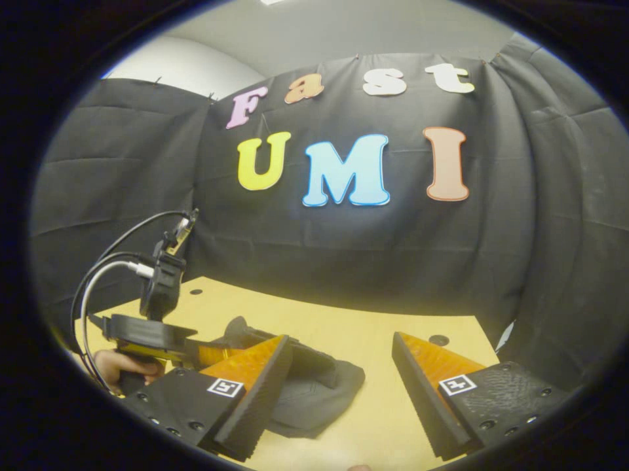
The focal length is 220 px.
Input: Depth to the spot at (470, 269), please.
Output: 66.1 cm
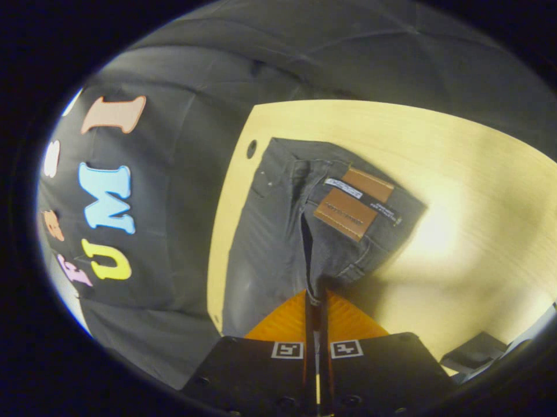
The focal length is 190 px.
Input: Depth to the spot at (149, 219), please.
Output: 76.8 cm
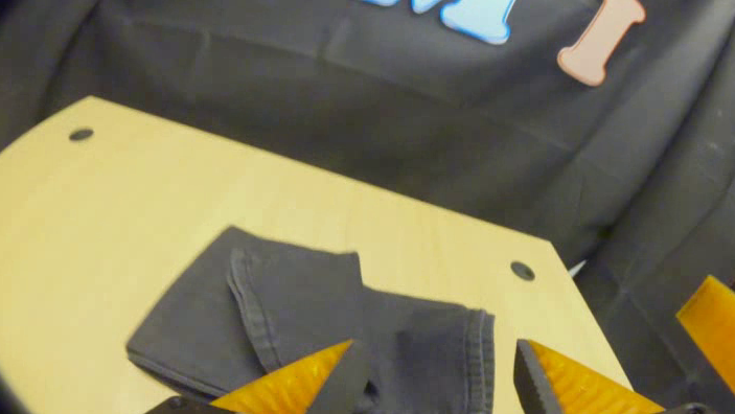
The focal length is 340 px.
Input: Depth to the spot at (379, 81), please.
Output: 65.1 cm
